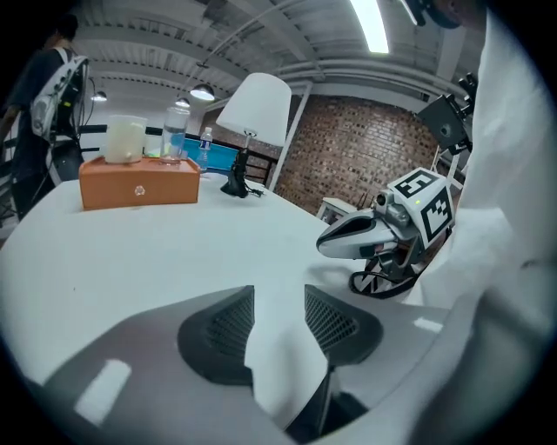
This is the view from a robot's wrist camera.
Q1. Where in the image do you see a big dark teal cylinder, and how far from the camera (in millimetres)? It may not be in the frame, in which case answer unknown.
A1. unknown

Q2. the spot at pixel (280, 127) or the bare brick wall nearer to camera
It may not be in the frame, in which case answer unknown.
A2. spot at pixel (280, 127)

